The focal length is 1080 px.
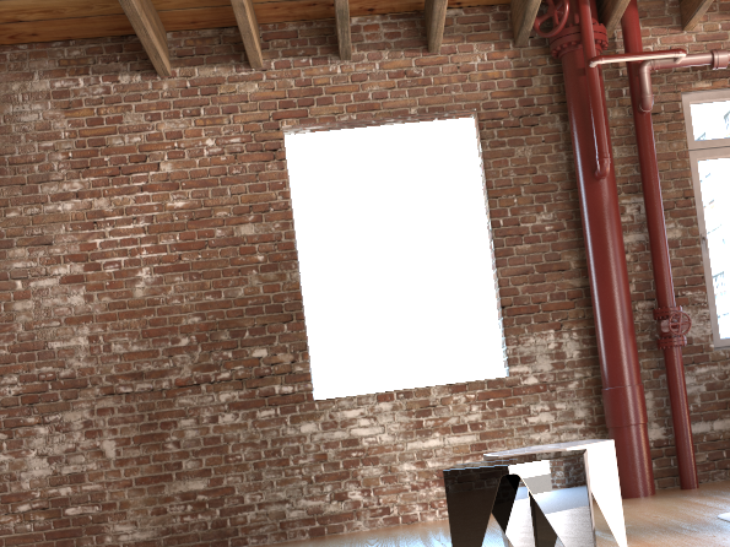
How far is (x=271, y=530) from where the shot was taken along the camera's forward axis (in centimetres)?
697

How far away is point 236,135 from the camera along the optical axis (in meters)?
7.31

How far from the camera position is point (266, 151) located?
287 inches

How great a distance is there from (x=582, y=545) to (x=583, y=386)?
10.9 feet

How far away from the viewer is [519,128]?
7.32m

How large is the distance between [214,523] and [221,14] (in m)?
3.24

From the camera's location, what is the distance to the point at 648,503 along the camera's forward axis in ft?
20.5

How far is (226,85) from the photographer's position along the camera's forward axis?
7359 millimetres

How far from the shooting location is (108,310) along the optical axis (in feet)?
23.5

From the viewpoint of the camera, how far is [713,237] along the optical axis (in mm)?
7296

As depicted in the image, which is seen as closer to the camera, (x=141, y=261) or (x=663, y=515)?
(x=663, y=515)

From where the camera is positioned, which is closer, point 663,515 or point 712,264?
point 663,515

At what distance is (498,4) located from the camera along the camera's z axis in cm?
740

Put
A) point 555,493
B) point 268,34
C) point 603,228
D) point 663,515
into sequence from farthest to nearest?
point 268,34, point 603,228, point 663,515, point 555,493

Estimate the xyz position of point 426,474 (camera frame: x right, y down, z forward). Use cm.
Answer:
(40, 131, 700)

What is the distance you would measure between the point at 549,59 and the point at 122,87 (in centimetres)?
280

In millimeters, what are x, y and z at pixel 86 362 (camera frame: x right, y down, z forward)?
(-1753, 576, 7120)

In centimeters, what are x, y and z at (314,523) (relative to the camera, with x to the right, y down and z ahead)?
(-32, 161, 697)

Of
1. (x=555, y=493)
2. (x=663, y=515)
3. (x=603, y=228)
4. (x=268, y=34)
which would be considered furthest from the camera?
(x=268, y=34)

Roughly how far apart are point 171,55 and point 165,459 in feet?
8.58

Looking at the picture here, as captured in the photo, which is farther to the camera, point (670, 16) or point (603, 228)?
point (670, 16)

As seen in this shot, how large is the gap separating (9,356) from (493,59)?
12.0ft

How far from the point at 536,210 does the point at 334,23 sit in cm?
182
